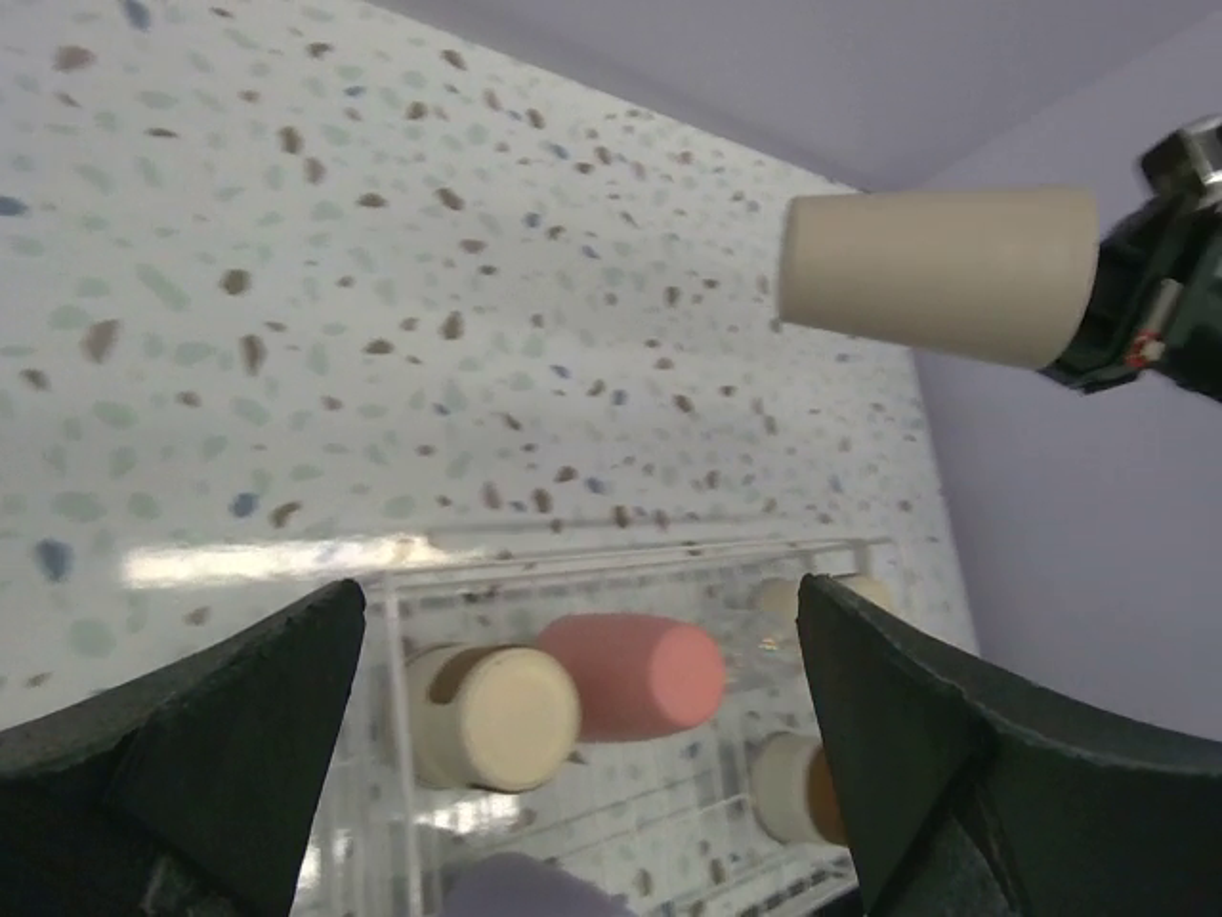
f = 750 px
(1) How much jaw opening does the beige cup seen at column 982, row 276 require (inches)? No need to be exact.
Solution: I'd say 3 in.
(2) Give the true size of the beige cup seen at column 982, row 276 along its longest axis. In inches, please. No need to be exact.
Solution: Estimated 5 in.
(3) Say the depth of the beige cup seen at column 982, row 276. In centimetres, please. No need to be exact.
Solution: It's roughly 33 cm from the lens.
